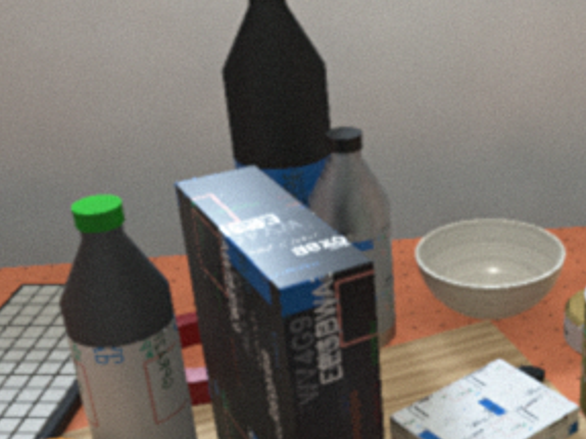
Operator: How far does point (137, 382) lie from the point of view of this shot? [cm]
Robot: ~63.9 cm
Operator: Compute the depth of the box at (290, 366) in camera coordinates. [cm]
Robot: ~50.9 cm
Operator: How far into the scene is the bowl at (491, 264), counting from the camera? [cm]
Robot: ~90.8 cm
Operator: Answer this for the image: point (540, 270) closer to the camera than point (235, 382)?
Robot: no
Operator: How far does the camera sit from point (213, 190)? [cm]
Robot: ~61.7 cm
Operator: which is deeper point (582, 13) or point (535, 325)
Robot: point (582, 13)
